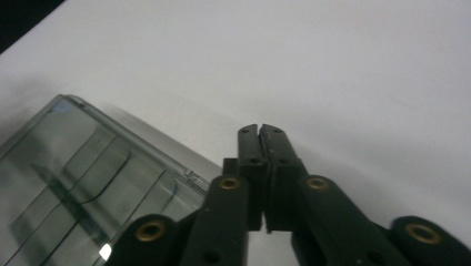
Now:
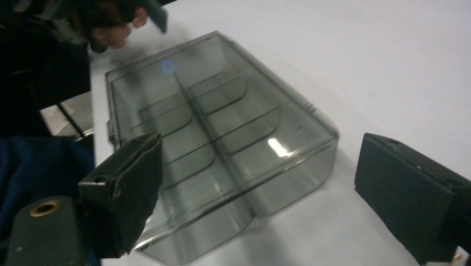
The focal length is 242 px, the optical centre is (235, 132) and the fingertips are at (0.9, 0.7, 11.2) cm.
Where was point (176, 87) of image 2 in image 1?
[41, 183]
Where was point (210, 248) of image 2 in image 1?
out of view
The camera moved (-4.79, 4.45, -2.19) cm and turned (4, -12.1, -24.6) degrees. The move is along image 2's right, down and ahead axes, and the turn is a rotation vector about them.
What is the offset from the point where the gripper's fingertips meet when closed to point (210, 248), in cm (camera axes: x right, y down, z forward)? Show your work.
Same point in image 1: out of view, so can't triangulate
Depth ≈ 15.3 cm
Right of the camera = (x - centre x) · depth / focal length = (210 - 235) · 15.3 / 242 = -1.6 cm
Down from the camera = (y - centre y) · depth / focal length = (248 - 132) · 15.3 / 242 = 7.3 cm
From the fingertips = (right, down, depth) - fingertips = (-1.6, 7.3, 15.3) - (0.9, 0.7, 11.2) = (-2.5, 6.6, 4.1) cm
Between the fingers? no
